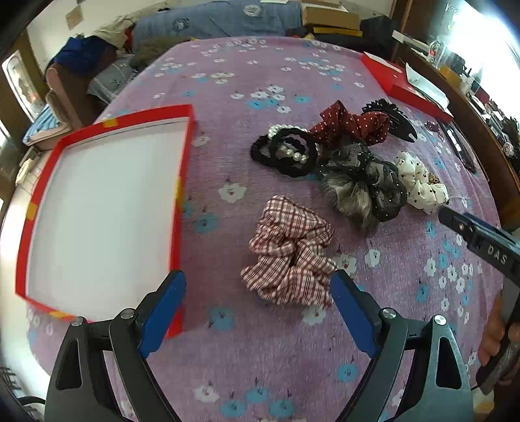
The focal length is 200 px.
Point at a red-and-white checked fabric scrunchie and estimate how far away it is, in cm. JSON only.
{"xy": [293, 271], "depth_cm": 13.8}
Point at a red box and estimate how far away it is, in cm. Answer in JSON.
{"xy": [392, 81], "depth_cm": 30.0}
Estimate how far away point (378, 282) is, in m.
0.16
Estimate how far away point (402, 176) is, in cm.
19.4
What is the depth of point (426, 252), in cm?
17.5
